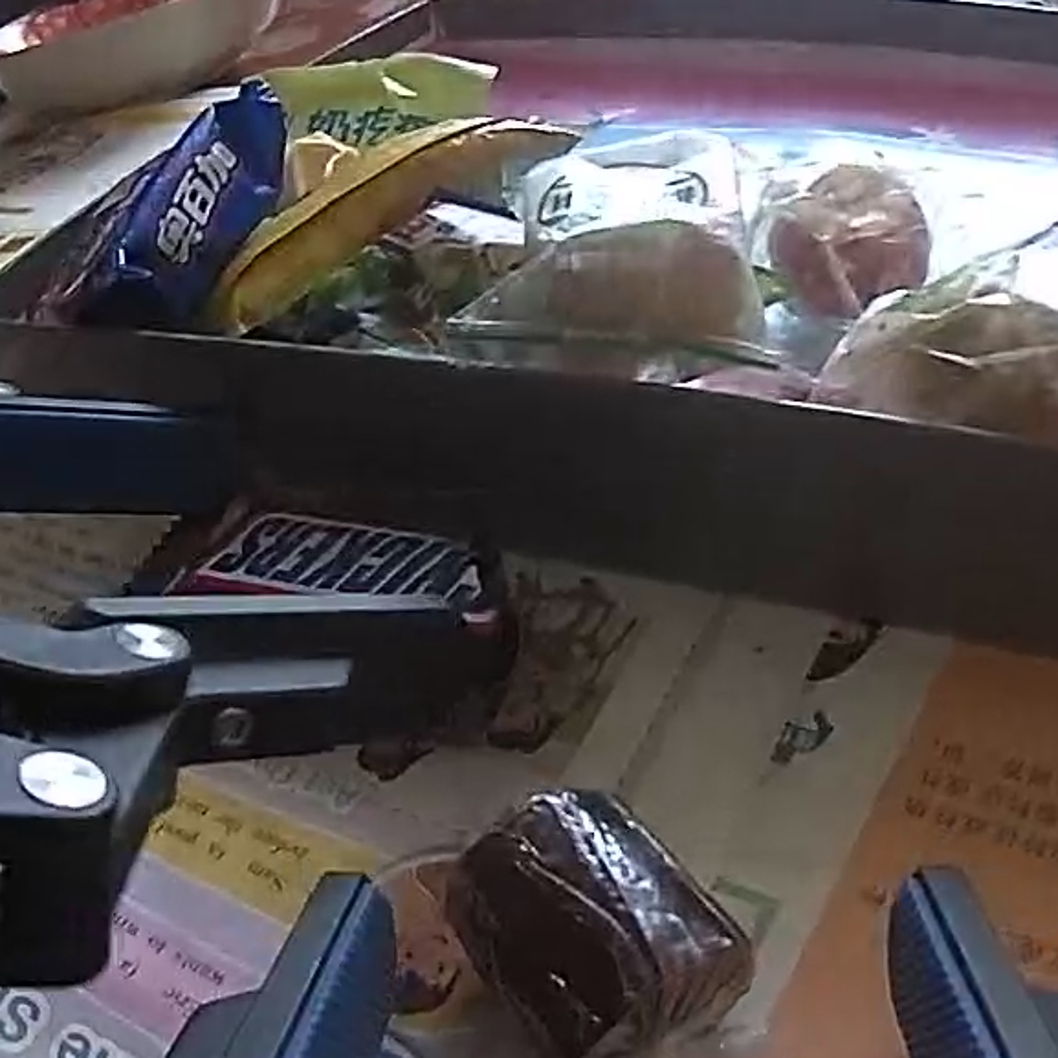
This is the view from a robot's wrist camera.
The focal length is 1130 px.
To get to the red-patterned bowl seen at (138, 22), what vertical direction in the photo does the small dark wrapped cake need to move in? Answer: Up
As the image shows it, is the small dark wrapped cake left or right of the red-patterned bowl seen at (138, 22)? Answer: Right
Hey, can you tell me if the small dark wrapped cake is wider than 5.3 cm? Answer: Nope
